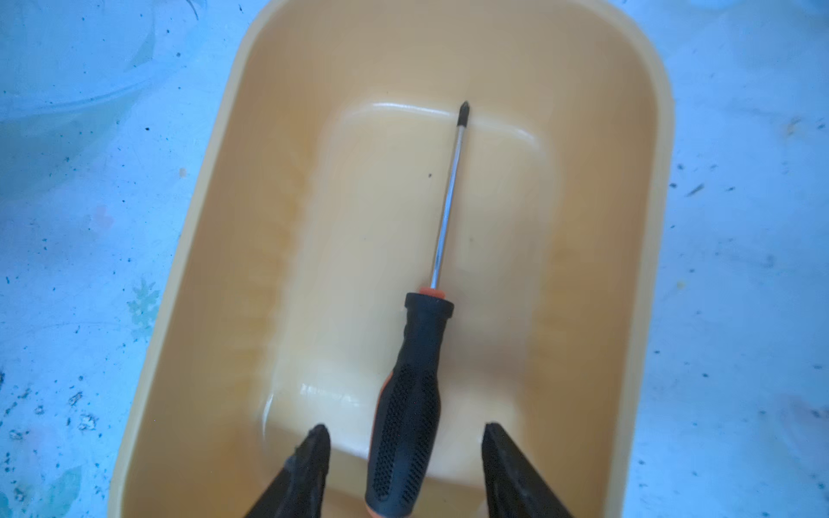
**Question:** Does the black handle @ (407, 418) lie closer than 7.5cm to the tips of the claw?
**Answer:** yes

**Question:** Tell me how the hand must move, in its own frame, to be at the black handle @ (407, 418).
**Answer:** 0.1cm right, then 2.7cm down, then 2.7cm forward

